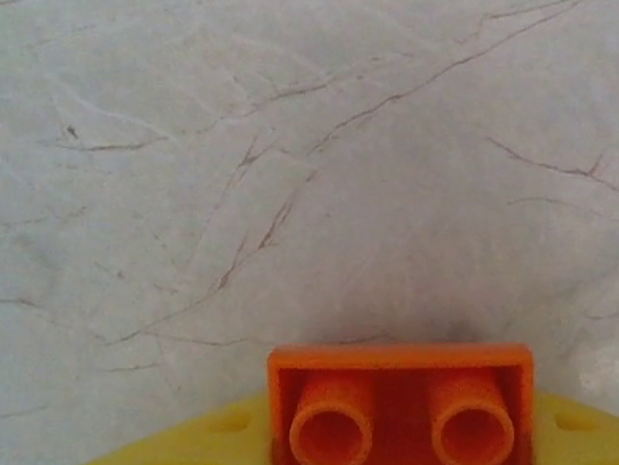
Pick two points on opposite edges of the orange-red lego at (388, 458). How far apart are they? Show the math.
Actual span ≈ 3.0 cm
Opposite edges: (271, 458), (532, 458)
Apparent span = 532 − 271 = 261 px
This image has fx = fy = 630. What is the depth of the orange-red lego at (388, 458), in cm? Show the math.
Distance = focal length × actual span ÷ apparent span = 630 × 3.0 ÷ 261 = 7.2 cm
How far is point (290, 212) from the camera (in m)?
0.091
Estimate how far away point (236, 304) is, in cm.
9.2
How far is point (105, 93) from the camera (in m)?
0.087
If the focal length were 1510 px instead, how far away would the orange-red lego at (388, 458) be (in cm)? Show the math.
Distance = focal length × actual span ÷ apparent span = 1510 × 3.0 ÷ 261 = 17.4 cm
